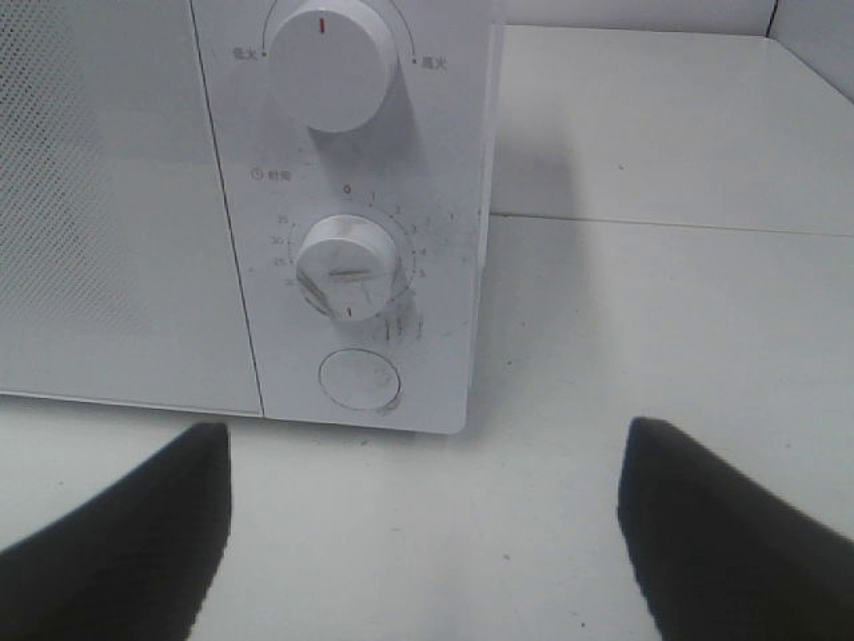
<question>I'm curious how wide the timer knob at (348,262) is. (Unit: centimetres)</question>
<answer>Around 3.6 cm across.</answer>
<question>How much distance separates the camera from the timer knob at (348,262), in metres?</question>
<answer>0.233 m from the camera.</answer>
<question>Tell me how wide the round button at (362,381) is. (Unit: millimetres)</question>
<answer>About 35 mm across.</answer>
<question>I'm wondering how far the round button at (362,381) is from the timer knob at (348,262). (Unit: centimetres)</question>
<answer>I get 7.3 cm.</answer>
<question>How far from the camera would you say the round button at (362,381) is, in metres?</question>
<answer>Maybe 0.287 m.</answer>
